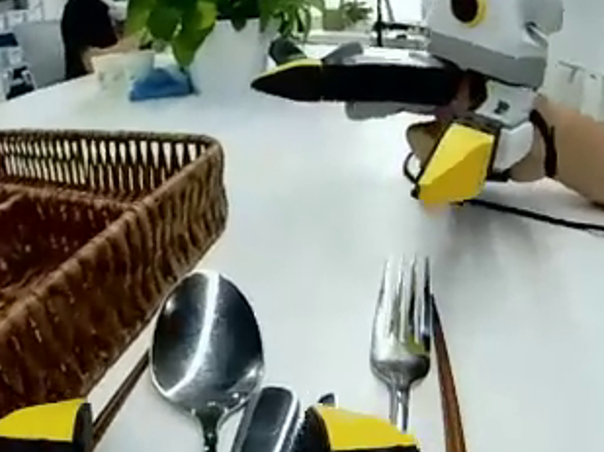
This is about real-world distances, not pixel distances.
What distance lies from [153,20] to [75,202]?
473mm

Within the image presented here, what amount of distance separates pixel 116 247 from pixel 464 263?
187 mm

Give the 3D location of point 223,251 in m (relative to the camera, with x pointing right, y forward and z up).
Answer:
(-0.045, 0.234, -0.015)

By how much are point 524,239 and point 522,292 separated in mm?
64

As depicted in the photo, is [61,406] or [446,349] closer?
[61,406]

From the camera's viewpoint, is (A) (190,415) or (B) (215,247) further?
(B) (215,247)

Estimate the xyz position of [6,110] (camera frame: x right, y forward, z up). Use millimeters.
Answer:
(-609, 680, 244)

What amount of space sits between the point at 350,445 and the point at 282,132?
40.0cm

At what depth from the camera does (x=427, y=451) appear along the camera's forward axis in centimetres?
12.6

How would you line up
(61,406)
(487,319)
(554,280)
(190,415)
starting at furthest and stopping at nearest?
(554,280) → (487,319) → (190,415) → (61,406)

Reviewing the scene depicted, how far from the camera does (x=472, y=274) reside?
0.722ft

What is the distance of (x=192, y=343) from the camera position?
0.145 metres

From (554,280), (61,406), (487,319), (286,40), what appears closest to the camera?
(61,406)

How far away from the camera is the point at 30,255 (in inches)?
7.40

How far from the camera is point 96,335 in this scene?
0.140 meters

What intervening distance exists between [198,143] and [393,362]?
175 mm

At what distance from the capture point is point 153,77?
659mm

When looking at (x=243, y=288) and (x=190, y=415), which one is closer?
(x=190, y=415)

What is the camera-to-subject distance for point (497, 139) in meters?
0.184

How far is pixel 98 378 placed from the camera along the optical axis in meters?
0.141

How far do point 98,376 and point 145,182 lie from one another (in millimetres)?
162

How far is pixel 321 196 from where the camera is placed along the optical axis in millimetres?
303

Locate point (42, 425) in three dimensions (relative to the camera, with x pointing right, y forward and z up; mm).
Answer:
(-58, 76, -50)
